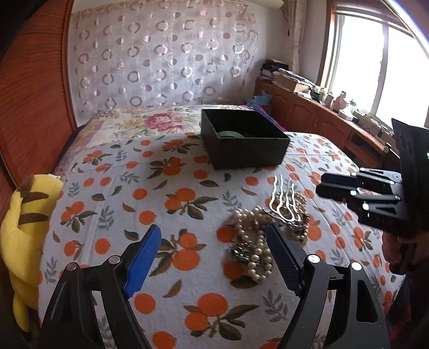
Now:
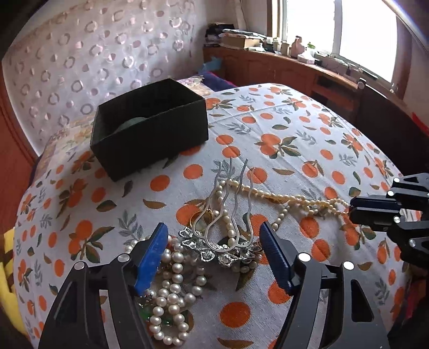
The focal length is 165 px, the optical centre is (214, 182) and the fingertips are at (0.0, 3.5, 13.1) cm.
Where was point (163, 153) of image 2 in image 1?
[253, 164]
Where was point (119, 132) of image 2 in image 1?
[233, 138]
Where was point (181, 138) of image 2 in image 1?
[269, 158]
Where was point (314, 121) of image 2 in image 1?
[344, 171]
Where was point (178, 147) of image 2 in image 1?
[263, 163]
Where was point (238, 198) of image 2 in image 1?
[298, 202]
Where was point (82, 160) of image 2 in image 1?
[175, 144]
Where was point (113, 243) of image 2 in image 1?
[216, 208]
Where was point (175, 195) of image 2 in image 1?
[263, 191]
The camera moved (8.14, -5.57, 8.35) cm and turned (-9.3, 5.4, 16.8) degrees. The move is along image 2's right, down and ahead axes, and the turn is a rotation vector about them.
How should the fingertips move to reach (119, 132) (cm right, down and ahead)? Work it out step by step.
Match in image 1: (233, 138)
Lens distortion: too large to triangulate
Depth ≈ 13.0 cm
Right of the camera ≈ -8.8 cm
Down from the camera ≈ -4.7 cm
Offset = (right, down, depth) − fingertips = (-8.8, -4.7, 13.0) − (0.0, 3.5, 13.1) = (-8.8, -8.2, -0.1) cm
Between the fingers? no
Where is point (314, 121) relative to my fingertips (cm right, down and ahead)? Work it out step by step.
Match in image 1: (344, 171)
Lens distortion: too large to triangulate
Depth ≈ 23.7 cm
Right of the camera ≈ 17.7 cm
Down from the camera ≈ -10.7 cm
Offset = (right, down, depth) − fingertips = (17.7, -10.7, 23.7) − (0.0, 3.5, 13.1) = (17.7, -14.2, 10.6) cm
Between the fingers? no
